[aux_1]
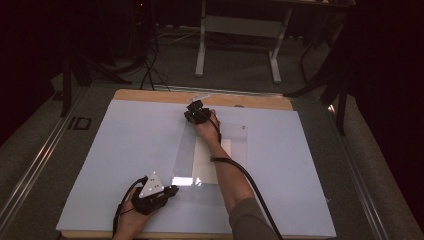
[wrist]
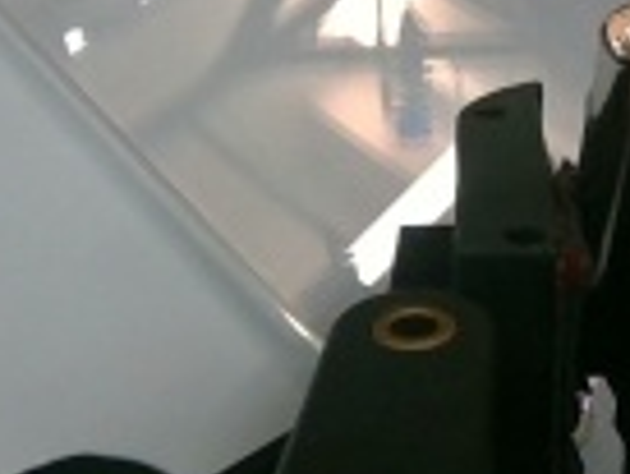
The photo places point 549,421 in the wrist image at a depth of 8 cm.
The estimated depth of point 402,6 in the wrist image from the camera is 16 cm.
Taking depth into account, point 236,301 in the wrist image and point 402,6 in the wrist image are 6 cm apart.
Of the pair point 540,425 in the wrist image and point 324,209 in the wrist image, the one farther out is point 324,209 in the wrist image.
